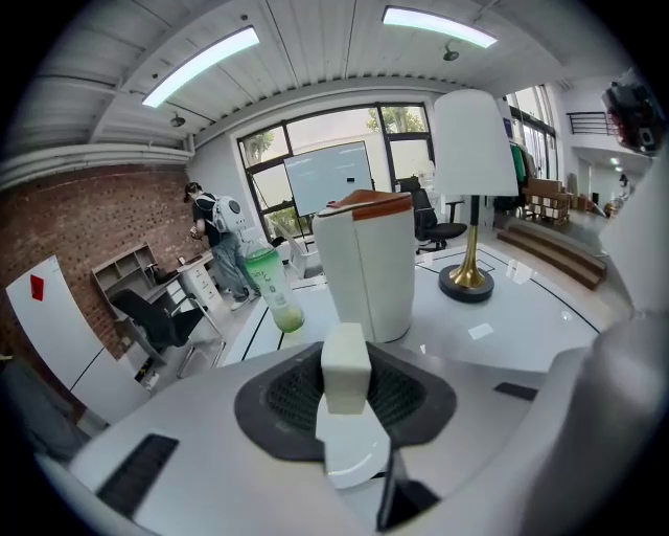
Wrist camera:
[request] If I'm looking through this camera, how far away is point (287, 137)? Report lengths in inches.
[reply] About 89.5 inches
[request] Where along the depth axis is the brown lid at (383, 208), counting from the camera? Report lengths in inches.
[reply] About 6.3 inches
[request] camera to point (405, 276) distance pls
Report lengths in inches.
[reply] About 8.1 inches
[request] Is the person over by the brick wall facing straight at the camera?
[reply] No, the person is turned away to the side.
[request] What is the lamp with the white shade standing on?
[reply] The lamp is standing on the white table.
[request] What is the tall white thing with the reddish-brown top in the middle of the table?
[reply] It looks like a white container or bin with a reddish-brown lid.
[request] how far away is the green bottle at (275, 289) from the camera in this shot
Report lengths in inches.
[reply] About 10.8 inches
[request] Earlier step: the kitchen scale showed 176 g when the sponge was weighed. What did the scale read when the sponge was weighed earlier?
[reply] The scale read 176 g.
